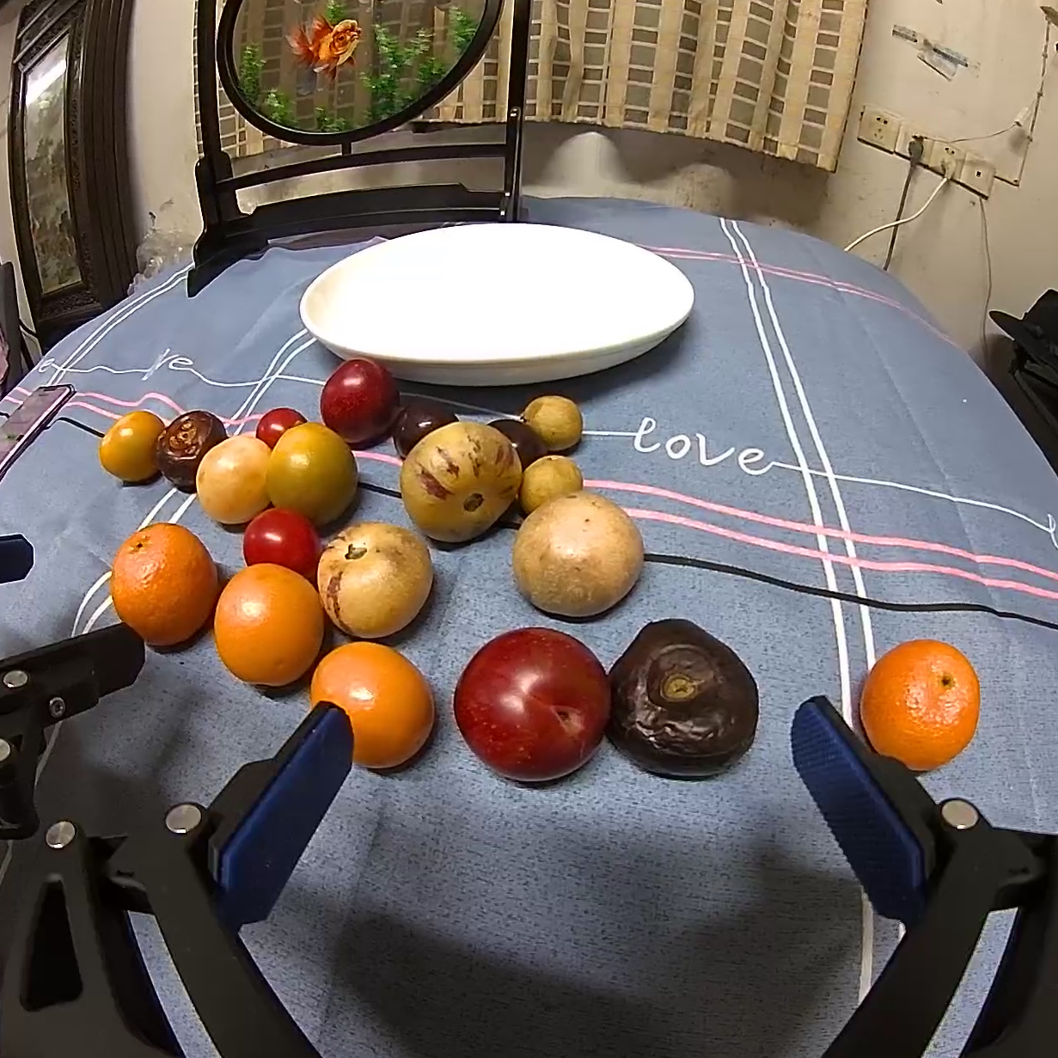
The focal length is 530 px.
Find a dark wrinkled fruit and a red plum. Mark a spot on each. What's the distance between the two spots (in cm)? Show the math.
Dark wrinkled fruit: at (681, 697), depth ≈ 13.9 cm
Red plum: at (532, 704), depth ≈ 12.4 cm
Offset in the image plane ≈ 4.0 cm
Depth offset = 13.9 - 12.4 = 1.5 cm
Distance = √(offset in the image plane² + depth offset²) = √(4.0² + 1.5²) = 4.3 cm
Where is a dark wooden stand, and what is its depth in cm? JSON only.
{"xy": [357, 199], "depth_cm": 41.4}
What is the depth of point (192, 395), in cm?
26.2
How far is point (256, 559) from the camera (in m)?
0.163
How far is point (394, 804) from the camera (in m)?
0.133
